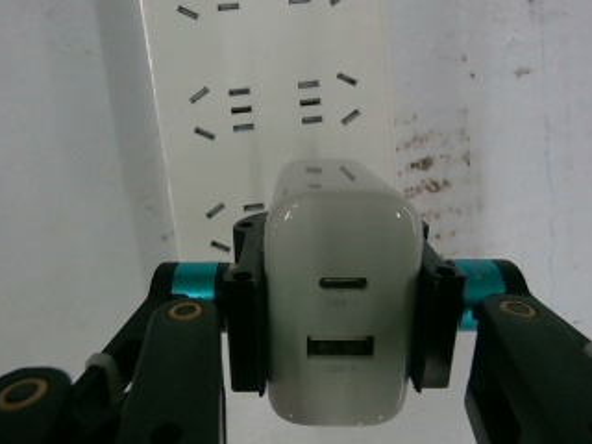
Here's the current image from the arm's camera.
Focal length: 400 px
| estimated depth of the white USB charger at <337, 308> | 0.080 metres |
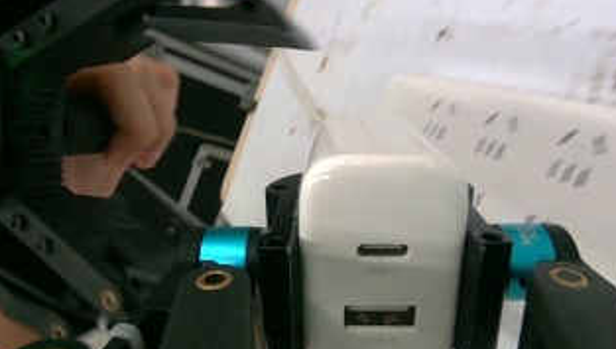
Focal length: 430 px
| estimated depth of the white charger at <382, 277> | 0.080 metres |
